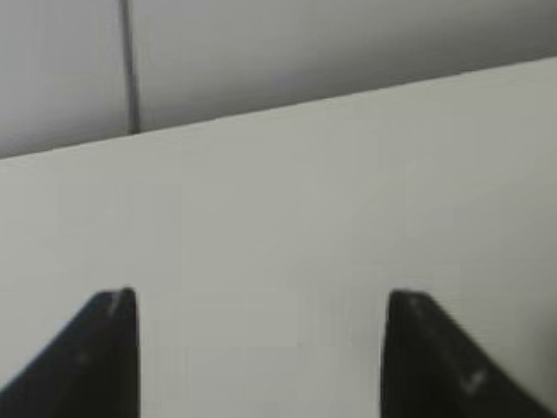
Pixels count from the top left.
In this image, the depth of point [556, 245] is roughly 40.3 centimetres.
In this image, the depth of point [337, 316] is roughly 35.3 centimetres.
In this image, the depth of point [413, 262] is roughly 38.6 centimetres.
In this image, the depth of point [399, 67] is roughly 61.2 centimetres.
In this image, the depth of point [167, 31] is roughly 51.2 centimetres.
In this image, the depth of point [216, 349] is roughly 33.3 centimetres.
